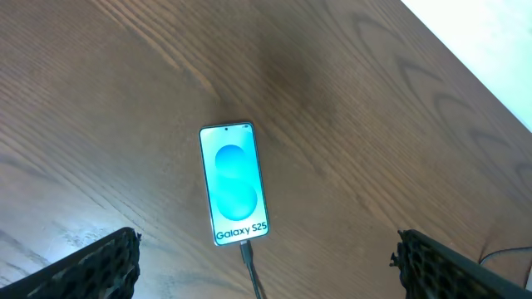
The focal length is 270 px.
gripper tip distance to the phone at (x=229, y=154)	249 mm
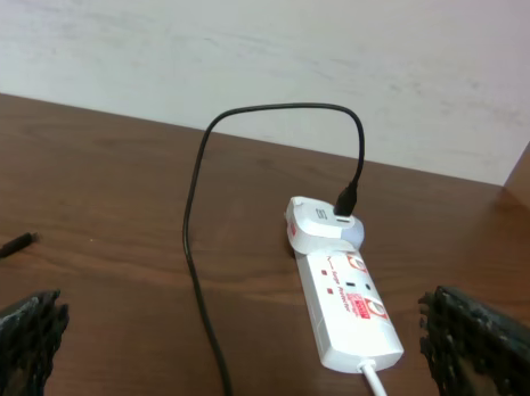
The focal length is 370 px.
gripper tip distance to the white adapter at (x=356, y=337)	225 mm
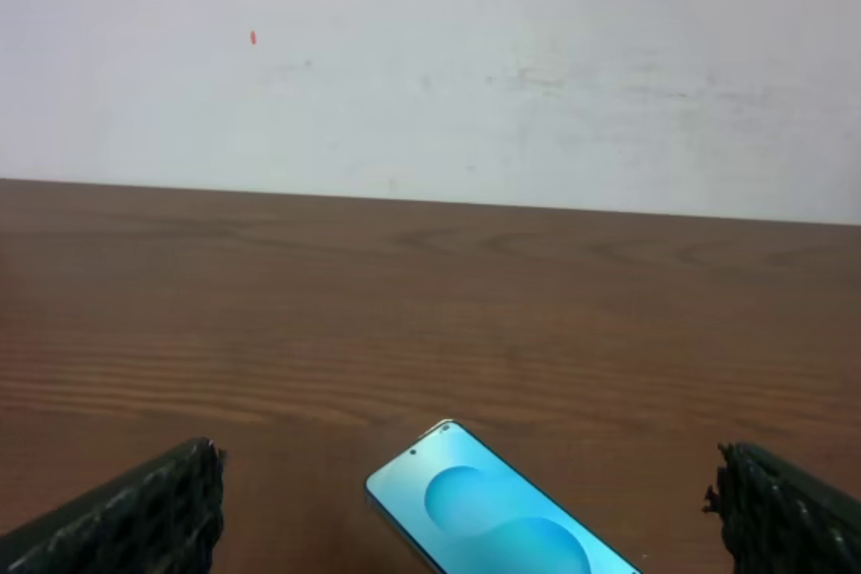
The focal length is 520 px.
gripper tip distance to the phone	184 mm
